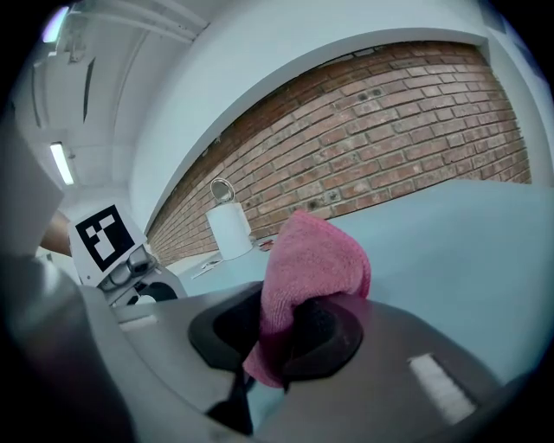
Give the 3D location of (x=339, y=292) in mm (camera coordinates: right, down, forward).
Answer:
(38, 46, 72)

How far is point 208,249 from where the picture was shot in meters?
0.997

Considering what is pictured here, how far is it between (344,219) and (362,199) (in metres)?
0.121

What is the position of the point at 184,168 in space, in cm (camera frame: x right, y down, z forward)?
(-70.4, -37.5, 81.7)

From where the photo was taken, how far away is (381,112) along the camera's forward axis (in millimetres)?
349

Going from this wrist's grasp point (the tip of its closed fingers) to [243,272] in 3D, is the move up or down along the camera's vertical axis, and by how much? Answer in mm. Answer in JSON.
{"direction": "down", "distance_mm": 89}

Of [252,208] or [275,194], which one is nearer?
[275,194]

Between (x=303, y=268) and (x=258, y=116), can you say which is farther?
(x=258, y=116)

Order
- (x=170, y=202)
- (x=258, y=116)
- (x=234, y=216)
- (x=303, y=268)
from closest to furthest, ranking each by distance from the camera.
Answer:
1. (x=303, y=268)
2. (x=234, y=216)
3. (x=258, y=116)
4. (x=170, y=202)

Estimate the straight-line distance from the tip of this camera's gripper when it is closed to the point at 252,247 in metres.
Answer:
0.473

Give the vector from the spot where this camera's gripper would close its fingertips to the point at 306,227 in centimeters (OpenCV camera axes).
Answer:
(2.9, -4.6, -0.4)

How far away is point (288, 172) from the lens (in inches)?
22.62

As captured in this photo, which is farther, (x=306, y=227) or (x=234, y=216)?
(x=234, y=216)

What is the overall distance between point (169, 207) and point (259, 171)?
130.2cm

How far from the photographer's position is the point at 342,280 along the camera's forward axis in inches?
2.94

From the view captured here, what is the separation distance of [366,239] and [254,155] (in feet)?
2.033

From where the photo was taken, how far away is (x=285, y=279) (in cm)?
7.7

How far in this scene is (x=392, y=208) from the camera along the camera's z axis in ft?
1.072

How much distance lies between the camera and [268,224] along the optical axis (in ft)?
2.233

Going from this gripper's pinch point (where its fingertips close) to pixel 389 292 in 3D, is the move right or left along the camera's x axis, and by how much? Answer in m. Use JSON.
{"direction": "right", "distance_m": 0.123}

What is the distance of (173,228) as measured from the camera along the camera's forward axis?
1.279m

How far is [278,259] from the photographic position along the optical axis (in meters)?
0.092

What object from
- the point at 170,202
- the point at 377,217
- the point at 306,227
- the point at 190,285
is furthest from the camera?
the point at 170,202

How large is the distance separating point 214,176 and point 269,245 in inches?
24.62

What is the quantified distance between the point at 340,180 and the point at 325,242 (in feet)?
1.567

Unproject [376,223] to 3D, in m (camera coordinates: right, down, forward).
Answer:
(0.245, 0.013, 0.286)

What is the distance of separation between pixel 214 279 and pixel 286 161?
543 millimetres
